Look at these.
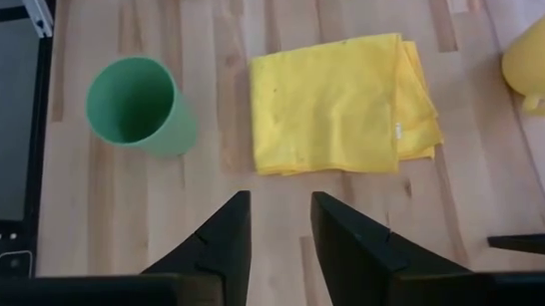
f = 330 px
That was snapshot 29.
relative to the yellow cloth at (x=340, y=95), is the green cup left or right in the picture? left
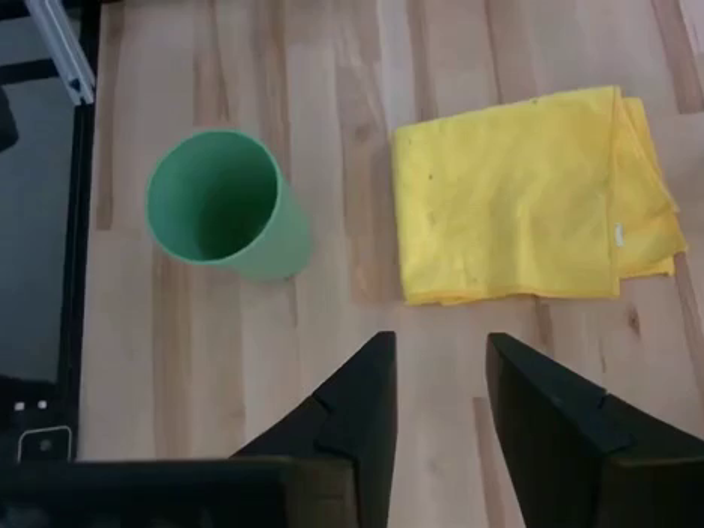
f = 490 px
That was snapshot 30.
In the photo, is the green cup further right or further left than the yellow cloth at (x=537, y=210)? left
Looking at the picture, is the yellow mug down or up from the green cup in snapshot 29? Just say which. up
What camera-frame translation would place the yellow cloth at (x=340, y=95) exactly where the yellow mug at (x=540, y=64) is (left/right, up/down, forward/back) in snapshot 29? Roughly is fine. right by 19 centimetres / up by 2 centimetres / back by 6 centimetres
